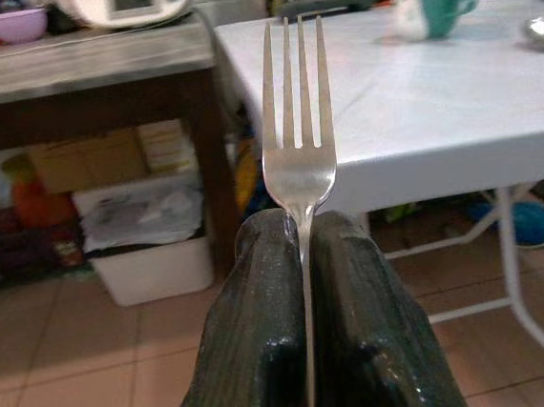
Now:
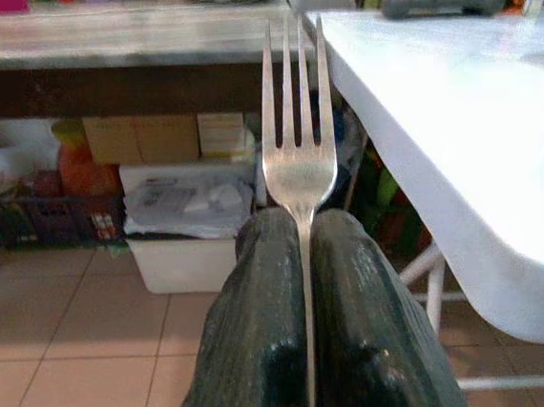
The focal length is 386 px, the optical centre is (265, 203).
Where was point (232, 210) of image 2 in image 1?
[184, 214]
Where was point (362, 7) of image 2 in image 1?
[271, 13]
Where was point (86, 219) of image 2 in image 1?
[48, 250]
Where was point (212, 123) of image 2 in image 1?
[154, 139]
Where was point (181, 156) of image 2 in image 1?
[130, 174]
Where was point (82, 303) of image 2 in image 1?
[56, 329]
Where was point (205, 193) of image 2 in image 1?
[157, 203]
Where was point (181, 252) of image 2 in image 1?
[143, 261]
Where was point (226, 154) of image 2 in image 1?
[172, 166]
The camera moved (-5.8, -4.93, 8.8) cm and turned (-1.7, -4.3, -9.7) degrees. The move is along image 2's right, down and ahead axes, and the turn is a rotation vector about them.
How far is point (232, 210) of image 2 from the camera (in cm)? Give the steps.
Match in image 1: (184, 214)
Lens distortion: small
Corrected for the turn = (184, 214) rotated by (1.7, 4.3, 9.7) degrees = (214, 191)
Shift in y = 191 − 210 = -19 px
Pixels from centre = 191 − 203 = -12 px
Depth = (focal length × move down − pixels from centre × move ahead) ÷ shift = (386 × (-4.93) − (-12) × 8.8) ÷ (-19) = (-1902.98 − (-105.6)) ÷ (-19) = -1797.38 ÷ (-19) = 94.6 cm
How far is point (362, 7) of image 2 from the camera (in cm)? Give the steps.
Match in image 1: (271, 13)
Lens distortion: small
Corrected for the turn = (271, 13) rotated by (1.7, 4.3, 9.7) degrees = (334, 3)
Shift in x = 334 − 362 = -28 px
Pixels from centre = 334 − 265 = 69 px
Depth = (focal length × move right − pixels from centre × move ahead) ÷ shift = (386 × (-5.8) − 69 × 8.8) ÷ (-28) = (-2238.8 − 607.2) ÷ (-28) = -2846 ÷ (-28) = 101.6 cm
